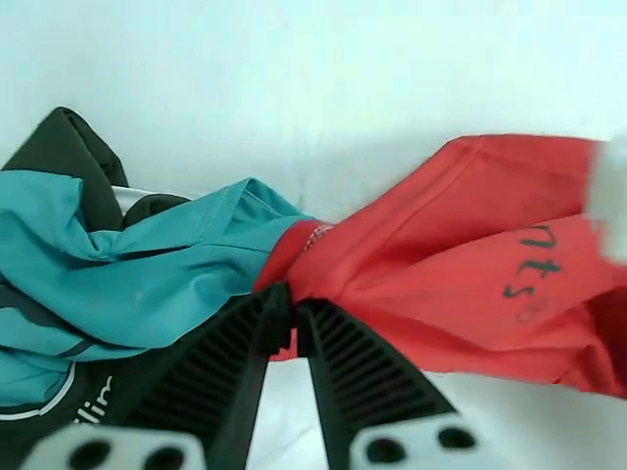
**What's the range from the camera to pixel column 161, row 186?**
272 mm

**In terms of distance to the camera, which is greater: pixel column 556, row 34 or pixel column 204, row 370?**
pixel column 556, row 34

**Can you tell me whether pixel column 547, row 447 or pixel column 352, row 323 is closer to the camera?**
pixel column 352, row 323

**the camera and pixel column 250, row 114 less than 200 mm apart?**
no

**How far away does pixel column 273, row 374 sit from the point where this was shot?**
253 mm

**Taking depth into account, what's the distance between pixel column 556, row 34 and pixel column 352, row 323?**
233 mm

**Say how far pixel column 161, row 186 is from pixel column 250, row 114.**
70 mm

